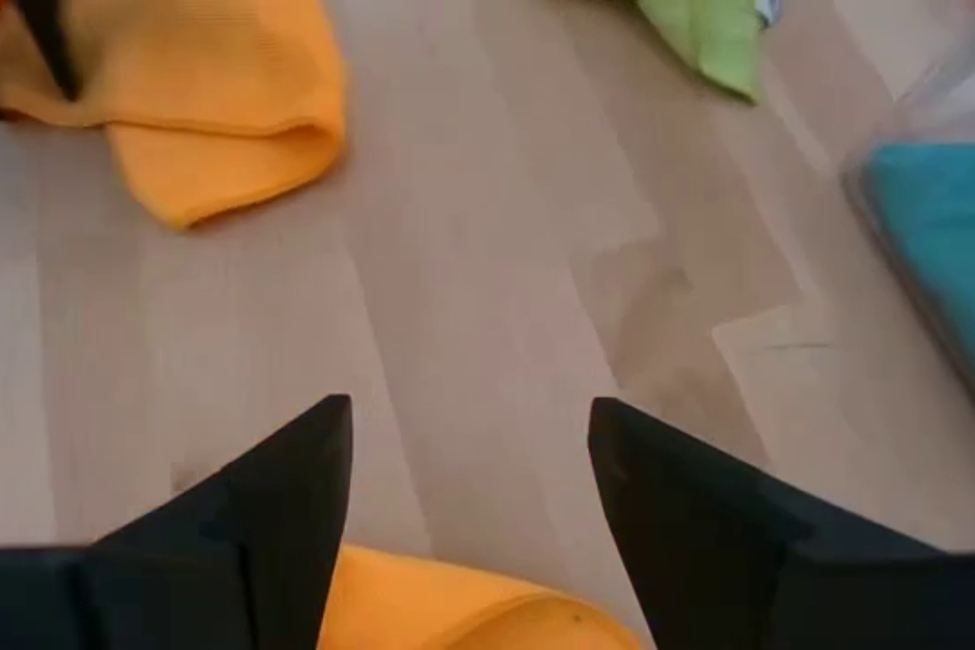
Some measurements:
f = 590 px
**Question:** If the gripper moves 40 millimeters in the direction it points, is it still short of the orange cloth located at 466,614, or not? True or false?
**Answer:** true

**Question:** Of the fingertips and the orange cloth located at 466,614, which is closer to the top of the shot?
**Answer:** the fingertips

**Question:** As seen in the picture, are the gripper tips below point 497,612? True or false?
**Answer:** false

